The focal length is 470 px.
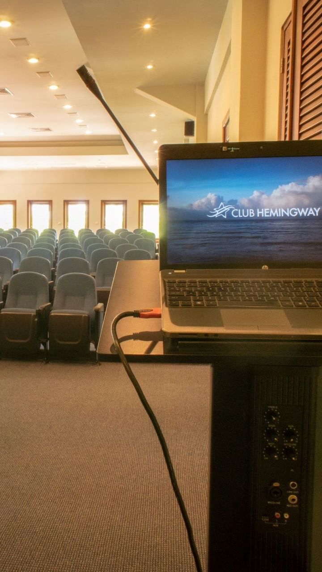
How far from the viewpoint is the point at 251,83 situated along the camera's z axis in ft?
12.8

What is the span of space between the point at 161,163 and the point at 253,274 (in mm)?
328

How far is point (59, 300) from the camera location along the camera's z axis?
15.7 feet

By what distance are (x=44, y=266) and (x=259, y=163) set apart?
18.2ft

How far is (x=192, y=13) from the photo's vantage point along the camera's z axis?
5.84 metres

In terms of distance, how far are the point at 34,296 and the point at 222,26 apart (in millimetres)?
4262

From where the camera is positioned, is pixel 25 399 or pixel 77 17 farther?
pixel 77 17

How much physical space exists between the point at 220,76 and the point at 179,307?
249 inches

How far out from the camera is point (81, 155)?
15.5 m

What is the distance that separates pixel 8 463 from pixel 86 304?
232cm

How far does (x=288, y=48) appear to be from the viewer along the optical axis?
124 inches

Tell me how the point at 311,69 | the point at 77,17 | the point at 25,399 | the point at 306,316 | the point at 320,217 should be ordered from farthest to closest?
the point at 77,17
the point at 25,399
the point at 311,69
the point at 320,217
the point at 306,316

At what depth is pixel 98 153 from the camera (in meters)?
15.3

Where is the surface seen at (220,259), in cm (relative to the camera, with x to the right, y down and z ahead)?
(14, -6, 108)

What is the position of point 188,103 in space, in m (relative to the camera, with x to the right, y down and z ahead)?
(0.53, -3.50, 8.99)

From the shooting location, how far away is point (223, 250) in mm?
1084

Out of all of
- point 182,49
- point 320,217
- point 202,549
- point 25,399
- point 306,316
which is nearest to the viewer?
point 306,316

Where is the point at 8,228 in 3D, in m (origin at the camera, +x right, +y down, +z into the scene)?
(-6.61, -2.52, 20.45)

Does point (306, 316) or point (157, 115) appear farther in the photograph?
point (157, 115)

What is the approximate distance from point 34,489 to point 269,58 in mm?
3495

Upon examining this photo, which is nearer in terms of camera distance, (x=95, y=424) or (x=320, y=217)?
(x=320, y=217)

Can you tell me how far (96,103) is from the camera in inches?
406

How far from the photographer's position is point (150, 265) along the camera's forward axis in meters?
1.33
